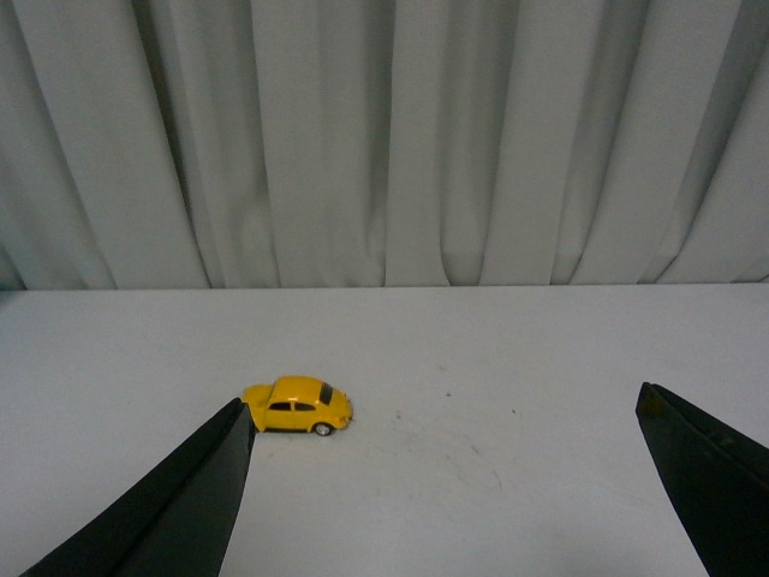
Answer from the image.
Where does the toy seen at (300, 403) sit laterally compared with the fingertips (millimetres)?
left 77 mm
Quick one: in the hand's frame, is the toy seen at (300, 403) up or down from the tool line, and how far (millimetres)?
down 203 mm
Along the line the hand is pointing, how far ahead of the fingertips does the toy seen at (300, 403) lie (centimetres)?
about 21.7 cm
